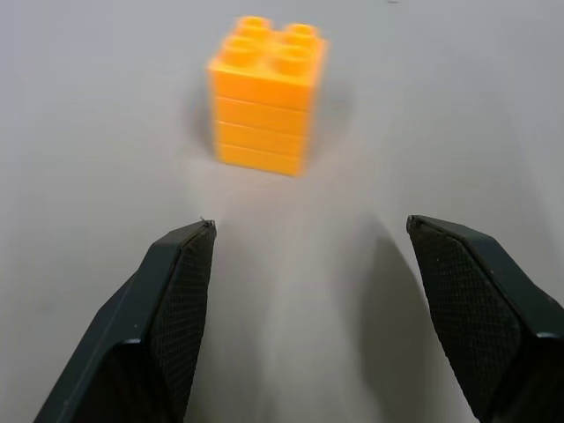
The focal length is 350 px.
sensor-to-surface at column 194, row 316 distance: 8cm.
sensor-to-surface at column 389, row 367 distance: 9cm.
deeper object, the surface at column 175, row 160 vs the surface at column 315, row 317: The surface at column 175, row 160.
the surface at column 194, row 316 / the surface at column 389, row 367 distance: 5cm.
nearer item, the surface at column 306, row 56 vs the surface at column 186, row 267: The surface at column 186, row 267.
